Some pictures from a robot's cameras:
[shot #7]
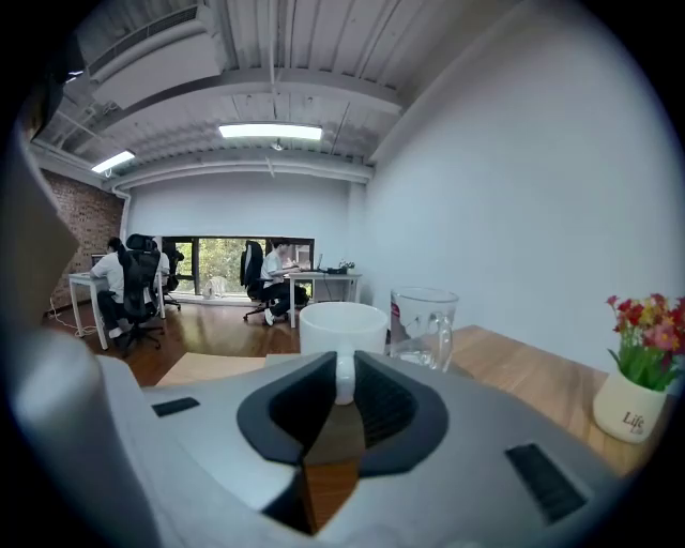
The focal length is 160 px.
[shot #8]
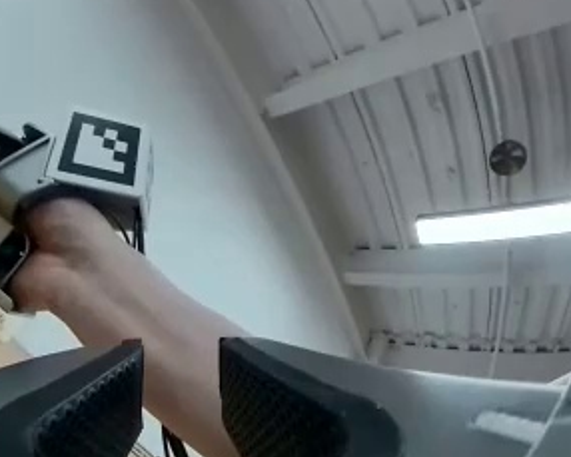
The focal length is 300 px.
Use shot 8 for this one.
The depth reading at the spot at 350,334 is ten feet.
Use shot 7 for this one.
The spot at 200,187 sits nine feet from the camera.
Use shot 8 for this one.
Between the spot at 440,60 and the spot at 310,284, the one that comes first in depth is the spot at 440,60.
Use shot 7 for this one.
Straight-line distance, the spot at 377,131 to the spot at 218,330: twelve feet.
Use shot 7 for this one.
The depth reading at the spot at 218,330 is six feet.
